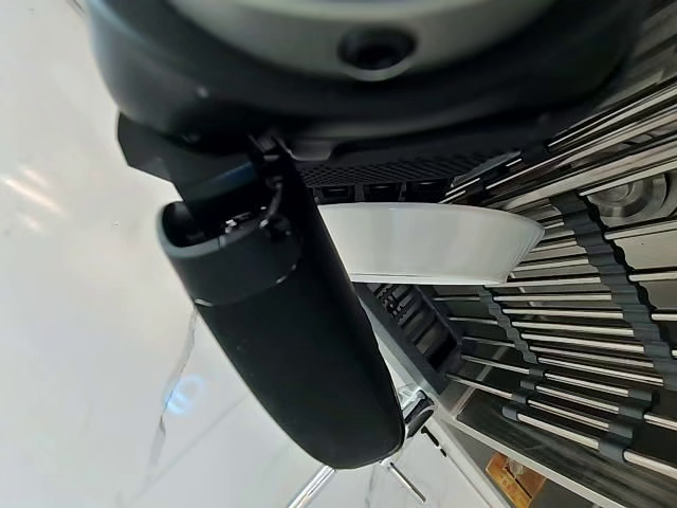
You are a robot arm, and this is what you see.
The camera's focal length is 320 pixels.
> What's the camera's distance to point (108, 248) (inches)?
16.4 inches
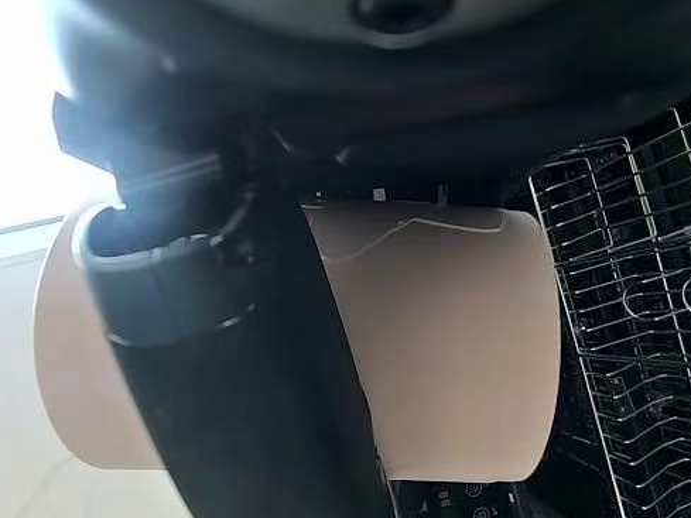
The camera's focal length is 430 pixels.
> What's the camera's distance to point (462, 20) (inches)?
1.8 inches
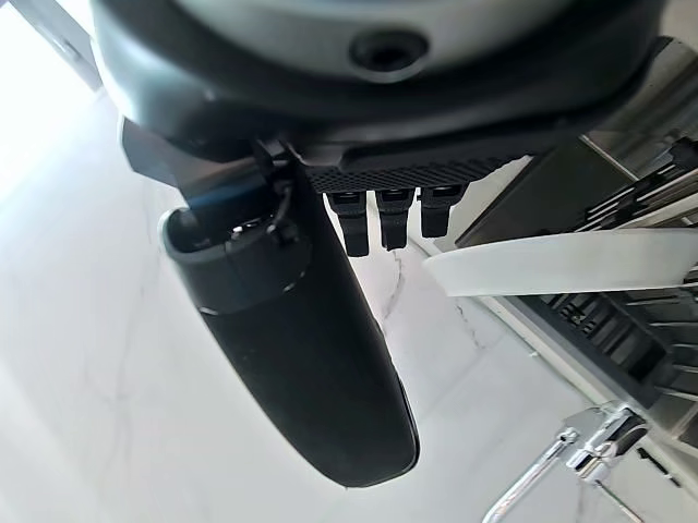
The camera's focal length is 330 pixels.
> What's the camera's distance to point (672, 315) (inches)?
12.8 inches
